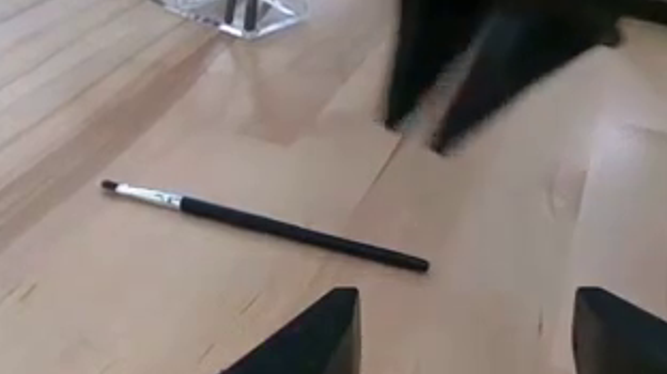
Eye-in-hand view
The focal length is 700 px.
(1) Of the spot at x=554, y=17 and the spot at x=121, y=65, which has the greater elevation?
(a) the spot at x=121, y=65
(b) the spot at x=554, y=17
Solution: (b)
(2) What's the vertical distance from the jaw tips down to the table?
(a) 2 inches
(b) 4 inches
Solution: (b)
